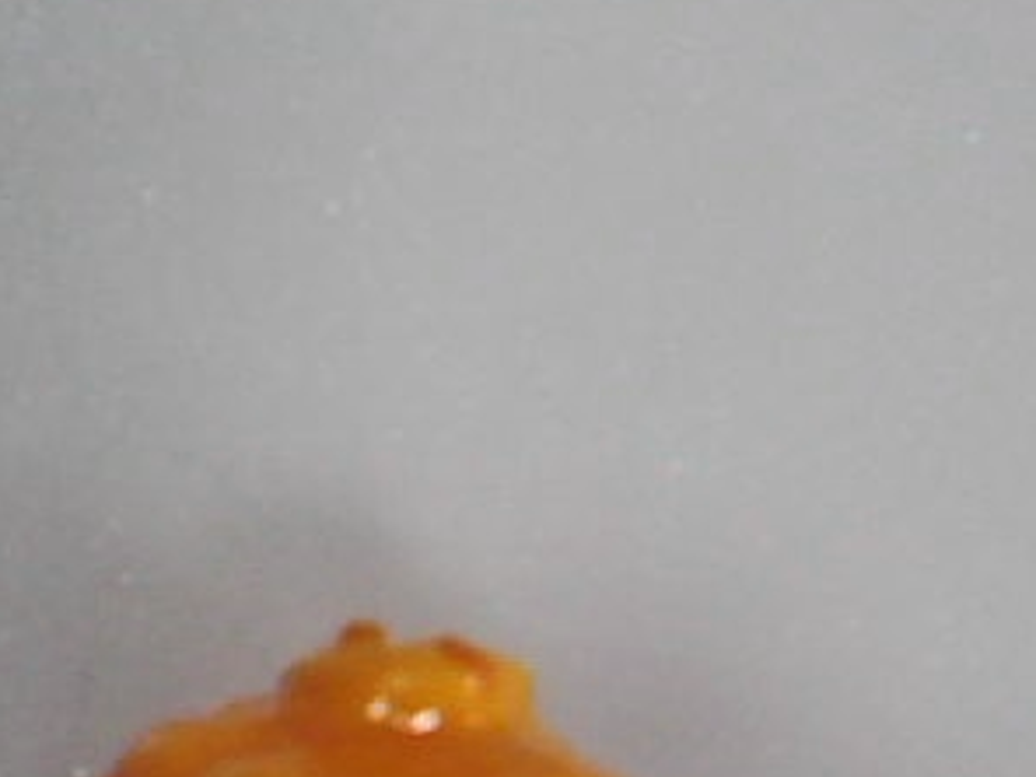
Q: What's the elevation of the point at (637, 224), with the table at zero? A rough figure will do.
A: 0 millimetres.
